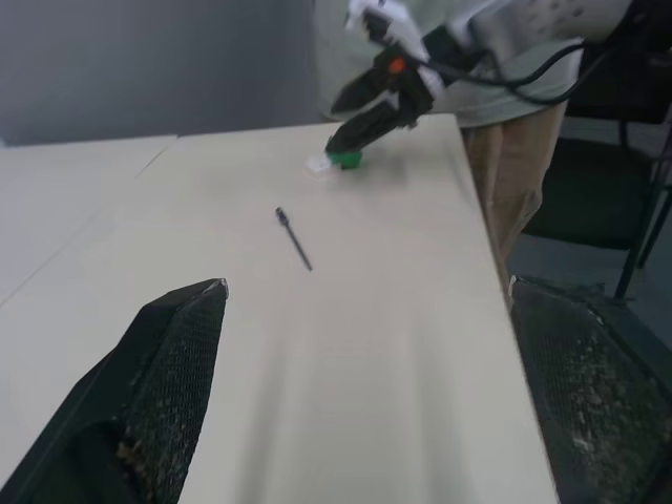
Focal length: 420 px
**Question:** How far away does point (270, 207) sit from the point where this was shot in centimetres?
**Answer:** about 39.7 cm

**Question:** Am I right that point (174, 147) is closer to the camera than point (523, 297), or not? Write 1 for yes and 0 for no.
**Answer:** 0

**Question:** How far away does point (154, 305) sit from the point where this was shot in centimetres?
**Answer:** about 7.8 cm

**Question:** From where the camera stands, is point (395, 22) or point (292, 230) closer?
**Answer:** point (395, 22)

